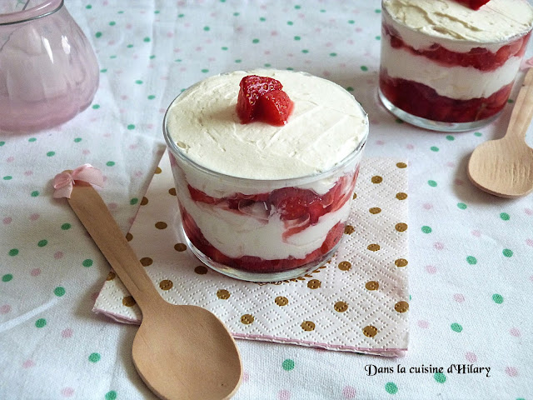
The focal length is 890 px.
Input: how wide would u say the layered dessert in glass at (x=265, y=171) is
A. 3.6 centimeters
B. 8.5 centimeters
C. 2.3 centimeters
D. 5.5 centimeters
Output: B
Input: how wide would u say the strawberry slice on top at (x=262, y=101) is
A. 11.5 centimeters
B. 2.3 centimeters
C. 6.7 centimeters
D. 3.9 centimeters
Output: B
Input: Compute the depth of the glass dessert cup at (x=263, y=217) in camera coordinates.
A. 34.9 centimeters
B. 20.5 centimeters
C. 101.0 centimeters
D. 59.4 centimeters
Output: A
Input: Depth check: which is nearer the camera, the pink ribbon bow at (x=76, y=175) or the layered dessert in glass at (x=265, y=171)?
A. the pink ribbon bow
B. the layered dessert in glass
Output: B
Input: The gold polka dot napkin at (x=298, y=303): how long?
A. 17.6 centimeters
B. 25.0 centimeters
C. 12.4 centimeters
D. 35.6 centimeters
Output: C
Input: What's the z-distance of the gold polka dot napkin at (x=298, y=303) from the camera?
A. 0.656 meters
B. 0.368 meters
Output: B
